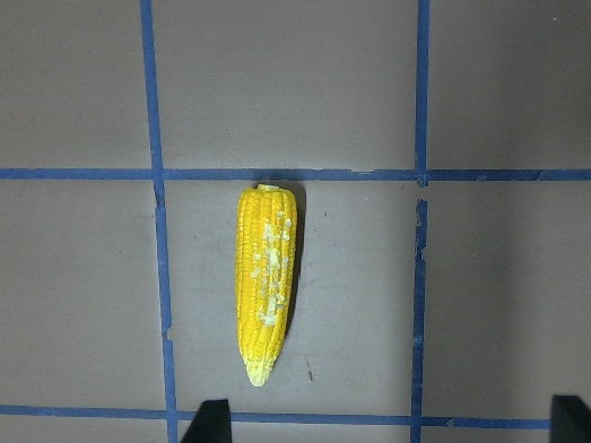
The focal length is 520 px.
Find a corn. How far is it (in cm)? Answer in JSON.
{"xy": [266, 209], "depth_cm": 43.8}
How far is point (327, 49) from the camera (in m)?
0.451
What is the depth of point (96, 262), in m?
0.495
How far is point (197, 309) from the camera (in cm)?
49.9
